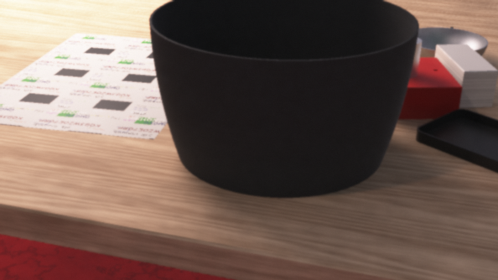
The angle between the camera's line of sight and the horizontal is 25 degrees.
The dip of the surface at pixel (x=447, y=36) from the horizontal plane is 66 degrees.
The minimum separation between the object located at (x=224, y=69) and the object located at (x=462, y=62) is 0.11 m.
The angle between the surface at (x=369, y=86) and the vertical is 4 degrees.
